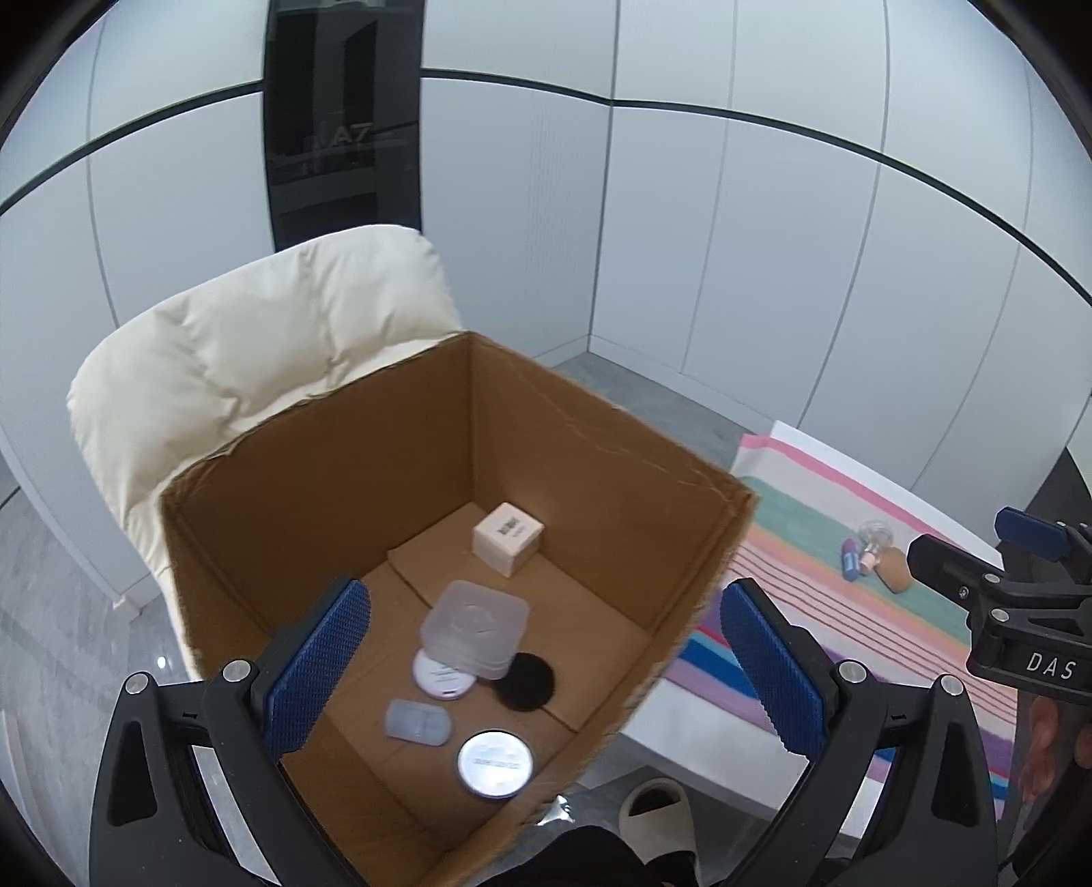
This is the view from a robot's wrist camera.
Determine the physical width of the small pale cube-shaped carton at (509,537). 5.7cm.
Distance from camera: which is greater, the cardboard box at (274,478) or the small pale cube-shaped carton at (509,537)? The small pale cube-shaped carton.
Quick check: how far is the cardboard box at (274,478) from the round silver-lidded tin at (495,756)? 25.4cm.
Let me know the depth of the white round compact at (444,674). 31.8cm.
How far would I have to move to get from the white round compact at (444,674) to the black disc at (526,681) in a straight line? 7.1cm.
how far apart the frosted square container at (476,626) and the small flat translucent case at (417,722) 10.1cm.
